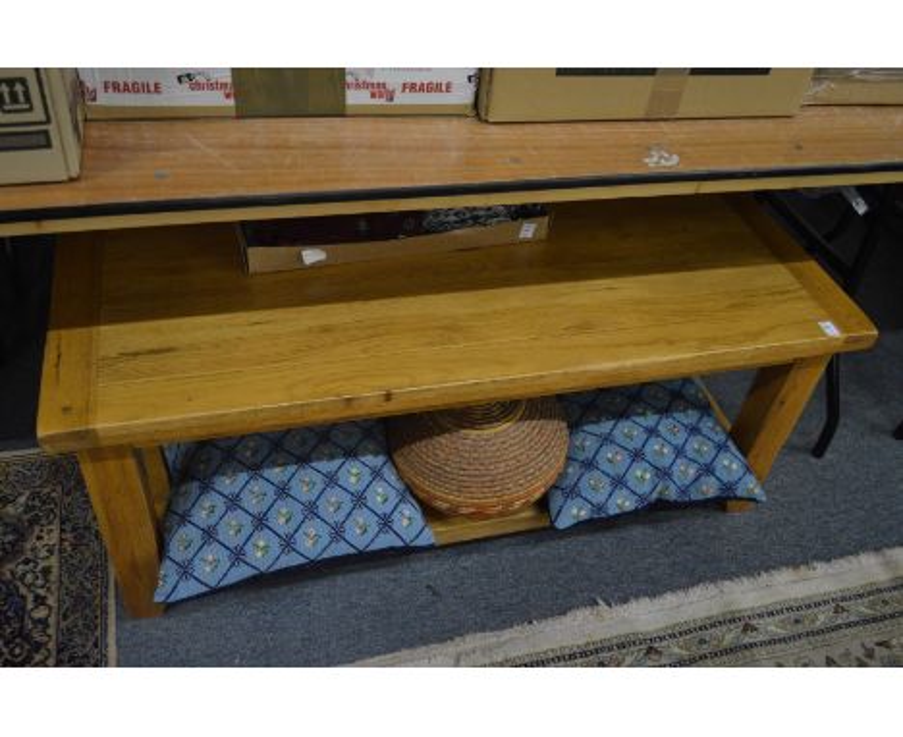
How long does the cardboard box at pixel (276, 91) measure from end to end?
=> about 1.9 feet
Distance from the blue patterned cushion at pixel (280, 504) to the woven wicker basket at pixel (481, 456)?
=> about 1.1 feet
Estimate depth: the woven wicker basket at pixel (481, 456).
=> about 7.1 feet
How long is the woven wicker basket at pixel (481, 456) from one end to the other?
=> about 1.0 feet
